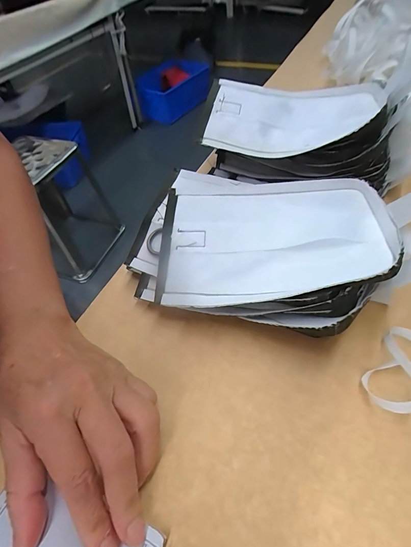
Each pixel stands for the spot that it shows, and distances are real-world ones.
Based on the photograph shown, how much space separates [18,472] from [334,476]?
0.193 m

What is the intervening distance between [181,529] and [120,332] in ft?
0.478

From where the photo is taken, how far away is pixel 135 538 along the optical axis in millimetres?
174

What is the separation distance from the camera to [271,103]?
35.1 centimetres

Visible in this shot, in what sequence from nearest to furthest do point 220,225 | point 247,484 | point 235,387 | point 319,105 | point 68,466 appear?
1. point 68,466
2. point 247,484
3. point 235,387
4. point 220,225
5. point 319,105

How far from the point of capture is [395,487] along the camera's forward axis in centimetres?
19.2

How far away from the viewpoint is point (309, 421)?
0.217m

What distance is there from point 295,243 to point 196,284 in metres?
0.089

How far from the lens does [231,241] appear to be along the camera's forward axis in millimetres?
266

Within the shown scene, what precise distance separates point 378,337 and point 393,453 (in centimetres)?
8.2

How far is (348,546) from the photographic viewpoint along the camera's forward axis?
0.581 feet

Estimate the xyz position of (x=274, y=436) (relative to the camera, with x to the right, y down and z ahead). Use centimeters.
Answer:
(4.7, 11.2, 21.4)

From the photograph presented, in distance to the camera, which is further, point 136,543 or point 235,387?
point 235,387

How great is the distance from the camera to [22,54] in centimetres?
140.4

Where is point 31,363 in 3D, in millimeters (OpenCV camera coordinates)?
(-109, 57, 195)

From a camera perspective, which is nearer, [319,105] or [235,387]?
[235,387]

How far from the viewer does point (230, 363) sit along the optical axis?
24.7 centimetres

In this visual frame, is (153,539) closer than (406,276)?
Yes

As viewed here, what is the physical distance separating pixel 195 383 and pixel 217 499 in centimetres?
7.4

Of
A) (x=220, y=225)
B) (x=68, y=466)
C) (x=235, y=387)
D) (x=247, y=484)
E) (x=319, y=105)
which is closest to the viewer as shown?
(x=68, y=466)

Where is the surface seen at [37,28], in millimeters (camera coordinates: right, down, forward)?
(-733, -1074, 1358)

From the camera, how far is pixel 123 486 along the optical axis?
17.2cm

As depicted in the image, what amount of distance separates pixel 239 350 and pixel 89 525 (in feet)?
0.476
